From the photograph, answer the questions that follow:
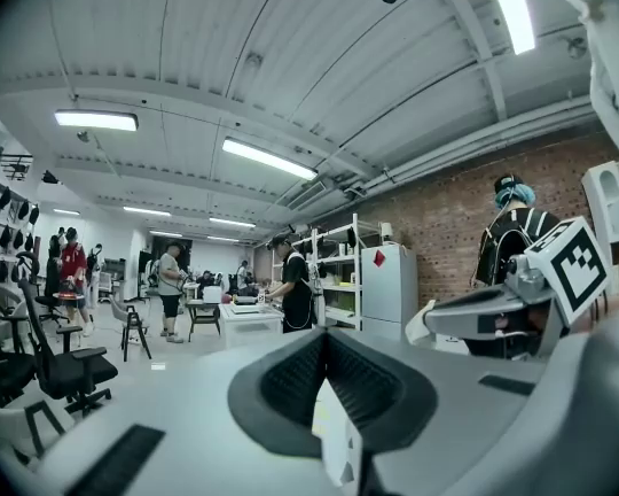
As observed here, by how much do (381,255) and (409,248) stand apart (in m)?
0.622

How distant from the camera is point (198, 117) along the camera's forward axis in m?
1.534

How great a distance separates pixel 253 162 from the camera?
8.162ft

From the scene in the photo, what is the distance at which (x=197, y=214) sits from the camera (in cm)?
436.6

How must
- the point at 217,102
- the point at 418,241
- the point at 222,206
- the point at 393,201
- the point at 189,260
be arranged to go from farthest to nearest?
the point at 189,260 > the point at 222,206 > the point at 393,201 > the point at 418,241 > the point at 217,102

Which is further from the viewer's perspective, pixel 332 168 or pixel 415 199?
pixel 332 168

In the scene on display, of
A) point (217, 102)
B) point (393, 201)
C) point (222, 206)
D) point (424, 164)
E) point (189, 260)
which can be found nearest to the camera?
point (217, 102)

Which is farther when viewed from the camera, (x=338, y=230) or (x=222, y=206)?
(x=222, y=206)

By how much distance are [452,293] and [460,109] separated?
2.099 meters

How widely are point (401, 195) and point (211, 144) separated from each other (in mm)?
2829

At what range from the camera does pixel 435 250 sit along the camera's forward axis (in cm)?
183.0

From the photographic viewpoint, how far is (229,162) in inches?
96.84

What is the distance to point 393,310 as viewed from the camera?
1.654m

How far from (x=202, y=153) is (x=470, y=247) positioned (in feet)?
12.359

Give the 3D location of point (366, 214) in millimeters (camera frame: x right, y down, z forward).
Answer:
(973, -582, 2826)

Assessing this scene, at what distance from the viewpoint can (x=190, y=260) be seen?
15.574 feet

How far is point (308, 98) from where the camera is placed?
1.394 metres

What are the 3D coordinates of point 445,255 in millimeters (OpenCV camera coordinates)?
(1617, 101, 1719)

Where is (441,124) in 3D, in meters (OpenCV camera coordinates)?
(1.551, -1.461, 1.432)

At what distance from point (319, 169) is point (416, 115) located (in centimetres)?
158.2

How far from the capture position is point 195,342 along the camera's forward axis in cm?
238.1

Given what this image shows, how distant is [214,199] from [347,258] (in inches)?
133.82
